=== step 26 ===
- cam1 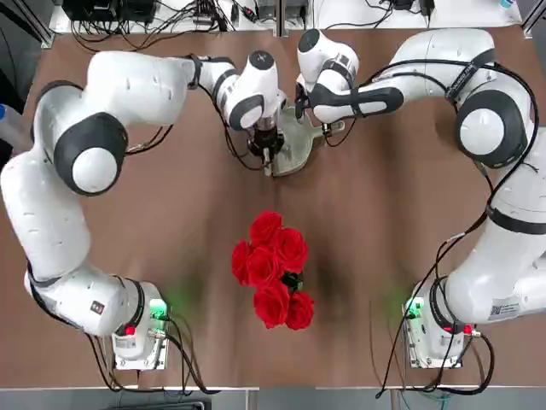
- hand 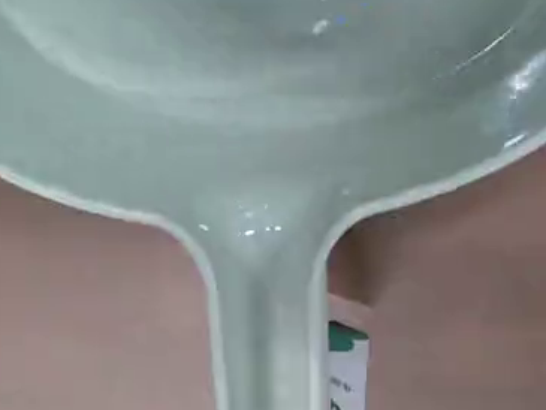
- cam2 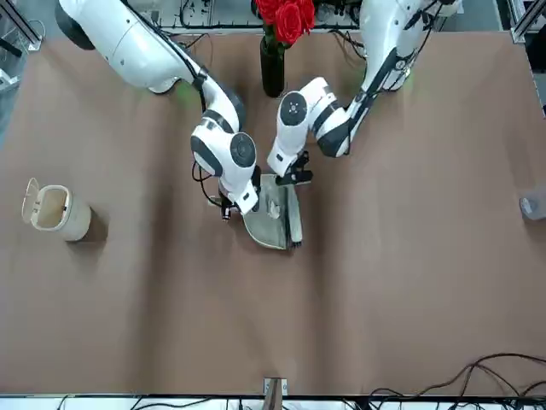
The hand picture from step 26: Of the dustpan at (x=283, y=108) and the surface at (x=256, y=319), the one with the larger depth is the dustpan at (x=283, y=108).
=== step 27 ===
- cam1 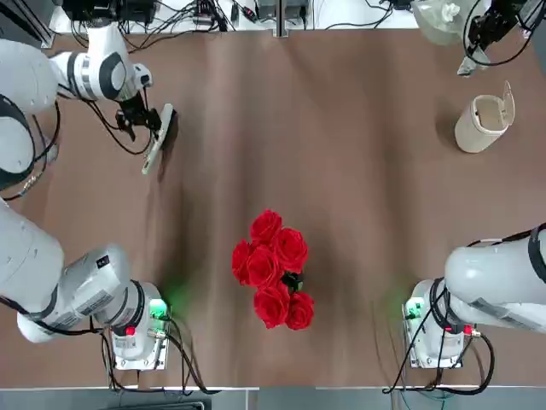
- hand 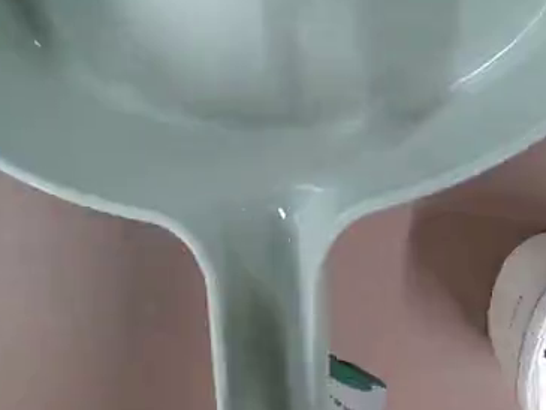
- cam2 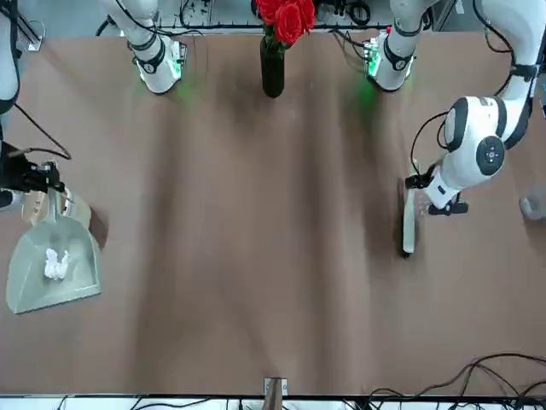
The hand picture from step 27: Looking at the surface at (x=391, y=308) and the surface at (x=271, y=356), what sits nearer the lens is the surface at (x=271, y=356).
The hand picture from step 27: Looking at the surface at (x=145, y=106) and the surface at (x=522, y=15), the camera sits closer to the surface at (x=522, y=15).
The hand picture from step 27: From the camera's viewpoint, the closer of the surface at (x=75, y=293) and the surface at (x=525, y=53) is the surface at (x=525, y=53).
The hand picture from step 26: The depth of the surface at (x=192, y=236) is 152mm.
